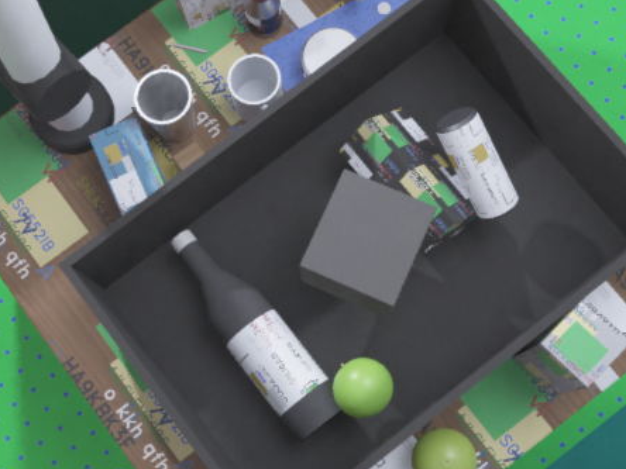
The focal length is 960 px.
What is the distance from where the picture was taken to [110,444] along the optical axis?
71.53 inches

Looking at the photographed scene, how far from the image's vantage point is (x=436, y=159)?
48.20 inches

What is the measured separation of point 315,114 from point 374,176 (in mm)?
118

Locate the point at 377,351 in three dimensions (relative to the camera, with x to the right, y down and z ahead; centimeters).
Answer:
(8.3, 15.1, 123.1)

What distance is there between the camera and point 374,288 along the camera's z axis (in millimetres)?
1073

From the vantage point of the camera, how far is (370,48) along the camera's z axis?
117.3 centimetres

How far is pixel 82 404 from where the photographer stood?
6.019 ft

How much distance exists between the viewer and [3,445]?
1821 mm

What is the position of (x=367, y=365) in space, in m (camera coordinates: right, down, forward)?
(0.064, 0.155, 1.126)

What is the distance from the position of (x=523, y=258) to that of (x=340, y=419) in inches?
12.46

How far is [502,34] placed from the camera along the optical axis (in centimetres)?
117.2

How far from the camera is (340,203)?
1099mm
